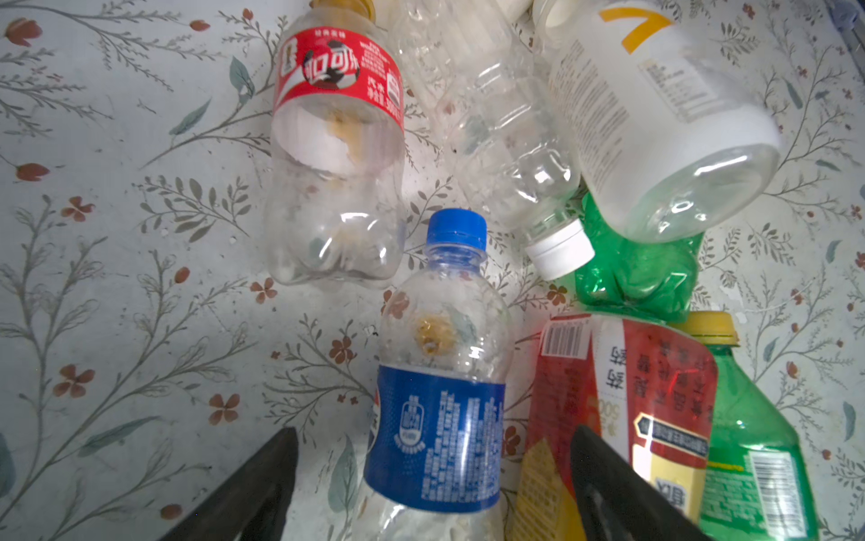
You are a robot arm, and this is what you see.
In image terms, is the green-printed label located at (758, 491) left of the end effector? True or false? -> False
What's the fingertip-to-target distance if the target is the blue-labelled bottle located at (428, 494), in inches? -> About 0.9 inches straight-line.
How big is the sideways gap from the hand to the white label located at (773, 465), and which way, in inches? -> 6.1 inches to the right.
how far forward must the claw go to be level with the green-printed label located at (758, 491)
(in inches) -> Roughly 0.6 inches.
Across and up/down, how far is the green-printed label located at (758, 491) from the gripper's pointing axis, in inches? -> You'd move 5.7 inches to the right and 2.1 inches down.
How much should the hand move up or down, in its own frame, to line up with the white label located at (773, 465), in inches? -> In gripper coordinates, the vertical correction needed to align with the white label located at (773, 465) is 1.8 inches down.
